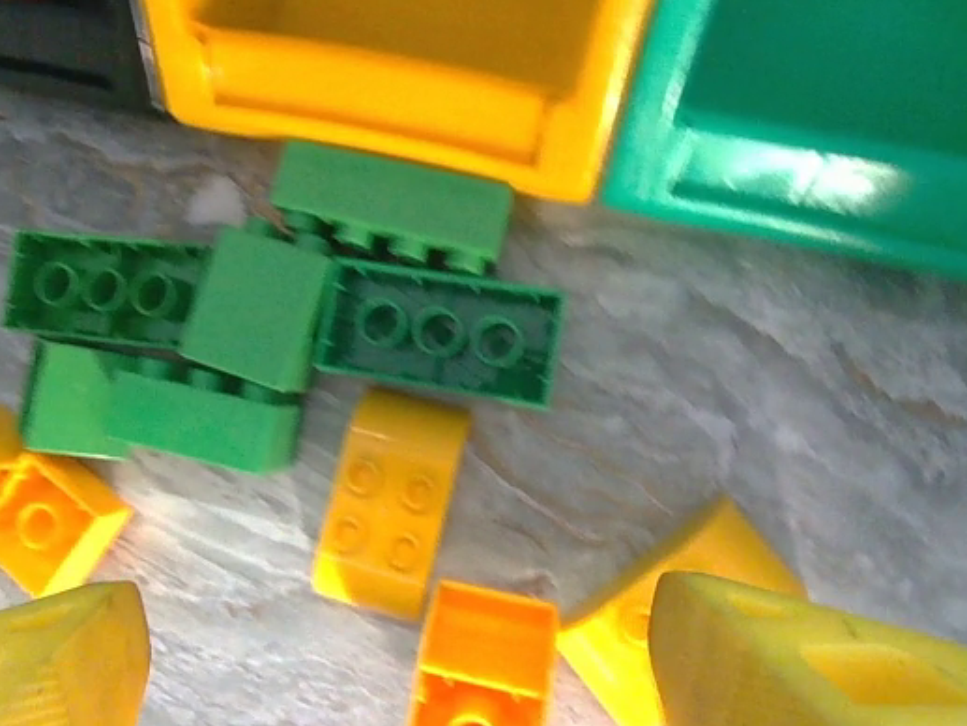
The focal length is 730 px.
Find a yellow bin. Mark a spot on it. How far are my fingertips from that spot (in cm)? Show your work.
Where the fingertips would meet: pixel (399, 614), depth: about 9.3 cm
Yellow bin: pixel (440, 27), depth: about 22.4 cm
Ahead = object depth - fingertip depth = 22.4 - 9.3 = 13.1 cm
Right of the fingertips: about 1.4 cm
Down from the fingertips: about -13.1 cm
Distance = sqrt(ahead^2 + right^2 + down^2) = sqrt(13.1^2 + 1.4^2 + (-13.1)^2) = 18.6 cm
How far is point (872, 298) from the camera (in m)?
0.201
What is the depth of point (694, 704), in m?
0.082
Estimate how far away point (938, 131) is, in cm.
19.8
